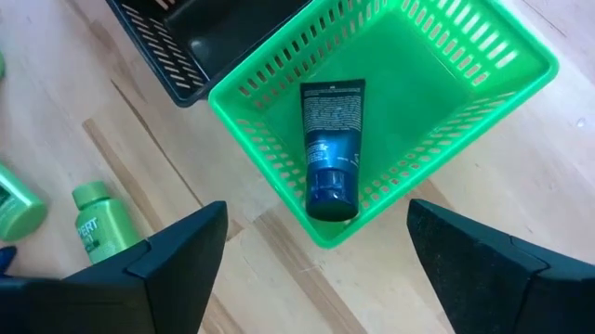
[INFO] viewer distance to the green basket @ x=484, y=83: 18.7 cm
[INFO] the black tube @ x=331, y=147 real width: 3.2 cm
